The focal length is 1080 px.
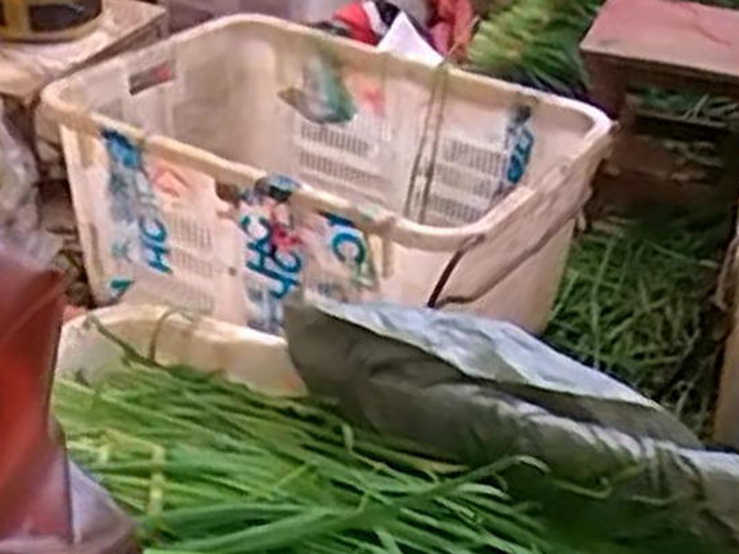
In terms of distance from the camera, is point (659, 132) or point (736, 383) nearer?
point (736, 383)

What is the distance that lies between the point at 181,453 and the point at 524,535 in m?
0.259

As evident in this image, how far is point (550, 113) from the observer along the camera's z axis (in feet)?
5.226

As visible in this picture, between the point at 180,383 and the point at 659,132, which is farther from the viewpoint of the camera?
the point at 659,132

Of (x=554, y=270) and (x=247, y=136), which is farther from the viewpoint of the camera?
(x=247, y=136)

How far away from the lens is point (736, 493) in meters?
0.784

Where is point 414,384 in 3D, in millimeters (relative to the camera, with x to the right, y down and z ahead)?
(37, 88, 883)

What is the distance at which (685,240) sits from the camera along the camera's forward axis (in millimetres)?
1913

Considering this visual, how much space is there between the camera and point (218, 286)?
1.452 metres

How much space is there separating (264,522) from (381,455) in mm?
154

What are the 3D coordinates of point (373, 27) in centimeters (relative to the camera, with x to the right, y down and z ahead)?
(1.0, -61.4, 266.2)

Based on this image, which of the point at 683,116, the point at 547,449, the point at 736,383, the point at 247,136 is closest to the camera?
the point at 547,449

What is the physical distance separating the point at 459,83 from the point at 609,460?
3.240 feet

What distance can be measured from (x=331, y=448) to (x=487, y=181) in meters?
0.995

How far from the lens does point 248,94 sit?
1835 mm

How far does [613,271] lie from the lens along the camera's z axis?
1867 millimetres

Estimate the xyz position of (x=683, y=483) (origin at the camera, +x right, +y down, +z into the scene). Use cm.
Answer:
(23.5, 15.5, 80.1)

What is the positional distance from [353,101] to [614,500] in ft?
3.706

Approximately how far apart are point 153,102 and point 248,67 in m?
0.175

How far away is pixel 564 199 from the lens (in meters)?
1.501

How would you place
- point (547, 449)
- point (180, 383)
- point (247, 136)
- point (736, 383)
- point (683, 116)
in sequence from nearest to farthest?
point (547, 449), point (180, 383), point (736, 383), point (247, 136), point (683, 116)

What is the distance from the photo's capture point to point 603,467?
81.4 cm

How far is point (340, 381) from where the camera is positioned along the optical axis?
2.946ft
